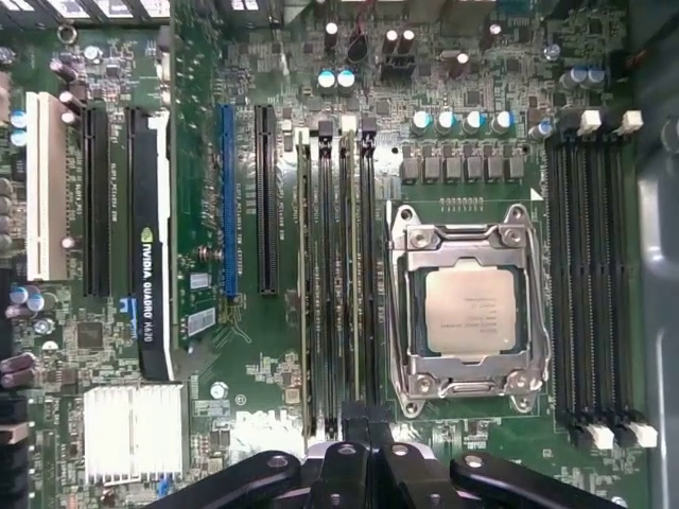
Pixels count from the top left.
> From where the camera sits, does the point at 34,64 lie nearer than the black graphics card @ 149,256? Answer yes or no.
No
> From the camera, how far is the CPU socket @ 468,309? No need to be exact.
200 mm
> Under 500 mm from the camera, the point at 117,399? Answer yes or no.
Yes
